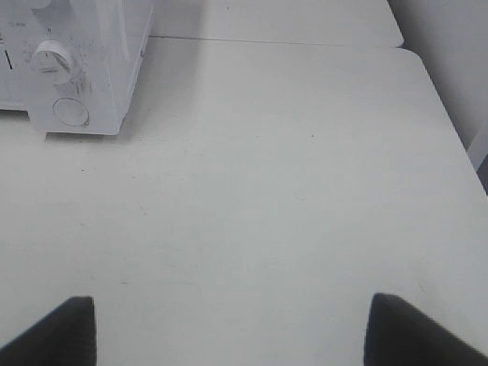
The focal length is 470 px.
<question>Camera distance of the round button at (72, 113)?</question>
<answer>499 millimeters</answer>
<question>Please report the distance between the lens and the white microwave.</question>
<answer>433 millimeters</answer>
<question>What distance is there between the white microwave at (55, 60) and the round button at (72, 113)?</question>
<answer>75 millimeters</answer>
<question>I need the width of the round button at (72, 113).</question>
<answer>36 millimeters</answer>
